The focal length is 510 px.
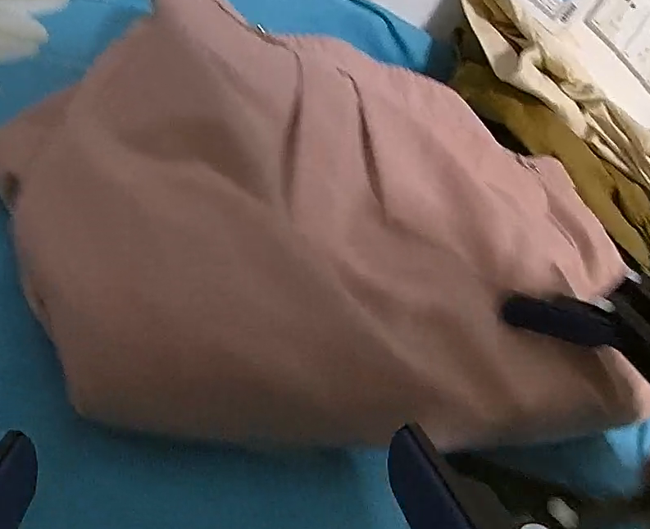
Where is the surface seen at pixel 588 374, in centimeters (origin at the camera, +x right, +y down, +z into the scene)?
(10.7, 4.0, 17.8)

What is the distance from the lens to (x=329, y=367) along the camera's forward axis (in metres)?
0.138

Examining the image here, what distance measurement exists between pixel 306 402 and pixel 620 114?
0.511m

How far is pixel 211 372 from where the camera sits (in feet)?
0.412

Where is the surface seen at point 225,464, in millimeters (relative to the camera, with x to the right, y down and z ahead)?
(-27, 56, 132)

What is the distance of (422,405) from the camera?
5.90 inches

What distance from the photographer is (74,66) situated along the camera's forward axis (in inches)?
8.93

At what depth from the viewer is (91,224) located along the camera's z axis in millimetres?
133

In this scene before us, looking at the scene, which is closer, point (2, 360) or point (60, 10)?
point (2, 360)

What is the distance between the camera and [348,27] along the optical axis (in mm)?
455

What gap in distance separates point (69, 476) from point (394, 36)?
0.487 meters

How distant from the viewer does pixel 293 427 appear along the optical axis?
138 mm

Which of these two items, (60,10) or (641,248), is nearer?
(60,10)

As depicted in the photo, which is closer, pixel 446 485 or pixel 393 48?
pixel 446 485

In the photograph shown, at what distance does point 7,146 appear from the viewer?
158mm

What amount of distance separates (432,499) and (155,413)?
7.5 cm

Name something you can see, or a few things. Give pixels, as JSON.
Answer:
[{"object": "pink skirt", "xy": [290, 244]}]

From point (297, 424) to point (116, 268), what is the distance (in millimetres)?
66
